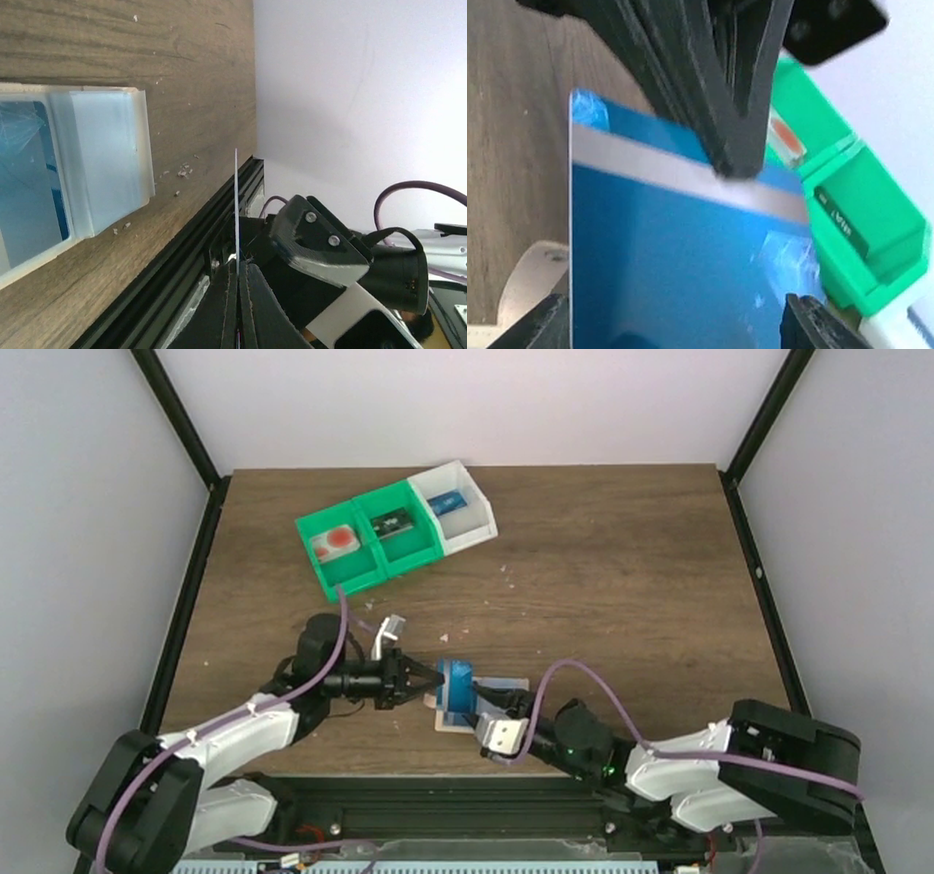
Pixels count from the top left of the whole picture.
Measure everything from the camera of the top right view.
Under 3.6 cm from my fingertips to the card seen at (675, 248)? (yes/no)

yes

